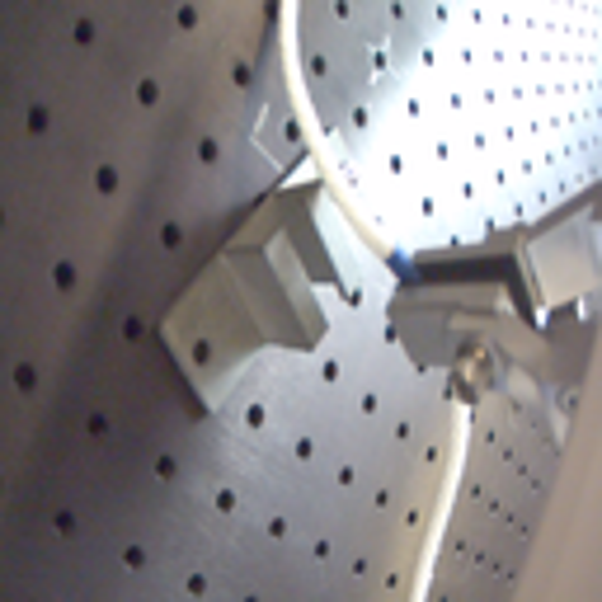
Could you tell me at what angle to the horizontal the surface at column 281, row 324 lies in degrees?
88°
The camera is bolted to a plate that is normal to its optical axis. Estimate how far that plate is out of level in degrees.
37°
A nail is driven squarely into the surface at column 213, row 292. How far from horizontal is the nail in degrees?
88°
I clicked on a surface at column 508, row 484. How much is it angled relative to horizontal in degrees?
0°
